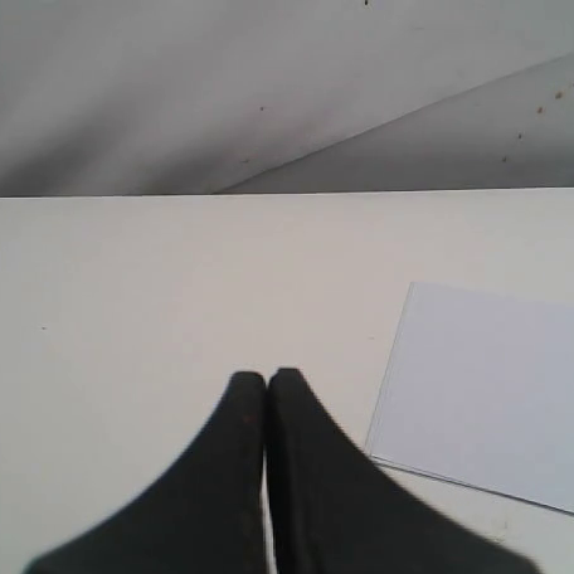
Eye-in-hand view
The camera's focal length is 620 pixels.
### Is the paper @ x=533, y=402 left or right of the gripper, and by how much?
Probably 7.1 inches right.

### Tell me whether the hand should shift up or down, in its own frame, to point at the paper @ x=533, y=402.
You'd move down.

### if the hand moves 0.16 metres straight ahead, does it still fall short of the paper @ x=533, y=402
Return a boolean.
True

